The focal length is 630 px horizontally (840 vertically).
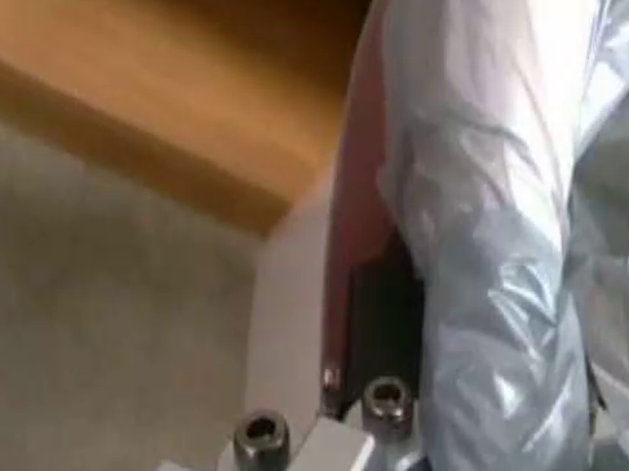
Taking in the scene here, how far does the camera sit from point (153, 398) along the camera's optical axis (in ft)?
1.428

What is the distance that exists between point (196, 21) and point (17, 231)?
0.535 ft

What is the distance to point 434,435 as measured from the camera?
0.091 metres

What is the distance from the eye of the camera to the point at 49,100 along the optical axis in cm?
41.6

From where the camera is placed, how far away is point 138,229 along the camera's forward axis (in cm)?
47.3

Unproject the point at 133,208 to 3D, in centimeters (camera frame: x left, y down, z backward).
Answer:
(13.0, -1.5, -47.7)

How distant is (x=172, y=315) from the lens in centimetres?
46.1

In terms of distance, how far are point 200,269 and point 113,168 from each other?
8.2 cm

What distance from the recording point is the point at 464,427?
8.8cm

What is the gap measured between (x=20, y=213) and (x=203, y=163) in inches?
4.86

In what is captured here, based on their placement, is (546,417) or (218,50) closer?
(546,417)

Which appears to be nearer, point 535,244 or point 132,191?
point 535,244

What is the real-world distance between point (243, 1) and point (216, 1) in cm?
2.3

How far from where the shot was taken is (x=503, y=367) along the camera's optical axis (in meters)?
0.088

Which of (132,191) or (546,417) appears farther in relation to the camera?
(132,191)

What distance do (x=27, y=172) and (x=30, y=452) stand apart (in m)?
0.145

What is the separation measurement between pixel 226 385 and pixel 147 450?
6.3 centimetres

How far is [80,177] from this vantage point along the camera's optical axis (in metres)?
0.469

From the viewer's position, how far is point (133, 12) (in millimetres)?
454

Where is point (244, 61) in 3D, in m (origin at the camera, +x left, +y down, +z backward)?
(0.050, -0.097, -0.480)

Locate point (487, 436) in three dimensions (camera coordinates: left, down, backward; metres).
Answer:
(-0.024, 0.021, -0.087)
